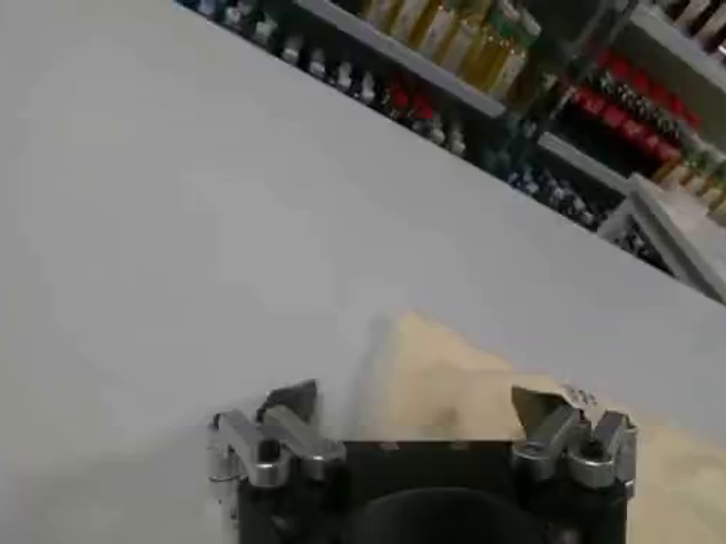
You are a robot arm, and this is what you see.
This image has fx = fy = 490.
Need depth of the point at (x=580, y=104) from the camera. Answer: 1.293 meters
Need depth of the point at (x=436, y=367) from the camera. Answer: 0.275 meters
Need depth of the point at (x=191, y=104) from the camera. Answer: 0.369 meters
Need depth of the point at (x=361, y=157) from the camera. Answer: 0.446 meters
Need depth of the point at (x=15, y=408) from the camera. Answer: 0.167 meters
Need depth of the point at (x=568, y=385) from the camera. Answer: 0.342 meters
